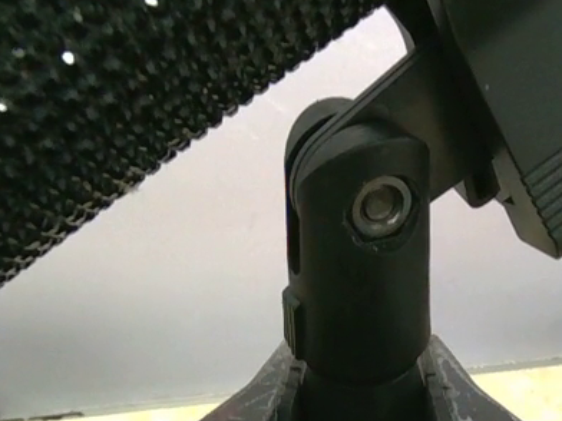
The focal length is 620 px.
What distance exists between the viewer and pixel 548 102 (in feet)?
0.286

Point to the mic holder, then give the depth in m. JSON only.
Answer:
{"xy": [356, 272], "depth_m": 0.093}

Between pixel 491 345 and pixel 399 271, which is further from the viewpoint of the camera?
pixel 491 345

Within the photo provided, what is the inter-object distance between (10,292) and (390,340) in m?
0.310

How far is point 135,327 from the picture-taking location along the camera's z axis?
368 millimetres

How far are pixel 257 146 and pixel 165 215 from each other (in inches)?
2.43

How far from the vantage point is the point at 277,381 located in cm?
11.1

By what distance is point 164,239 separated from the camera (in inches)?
13.63

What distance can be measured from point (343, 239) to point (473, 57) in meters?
0.032

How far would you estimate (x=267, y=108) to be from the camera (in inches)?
12.50

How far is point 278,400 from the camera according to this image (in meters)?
0.100

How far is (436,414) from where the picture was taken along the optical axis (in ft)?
0.324

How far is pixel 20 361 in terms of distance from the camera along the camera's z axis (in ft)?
1.243

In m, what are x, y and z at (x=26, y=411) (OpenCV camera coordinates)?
(-0.151, 0.122, 0.392)

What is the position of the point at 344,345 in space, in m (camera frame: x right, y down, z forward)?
(0.010, 0.022, 0.099)

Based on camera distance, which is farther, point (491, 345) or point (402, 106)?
point (491, 345)

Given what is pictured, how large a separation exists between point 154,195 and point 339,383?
9.67 inches

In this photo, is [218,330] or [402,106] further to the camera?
[218,330]
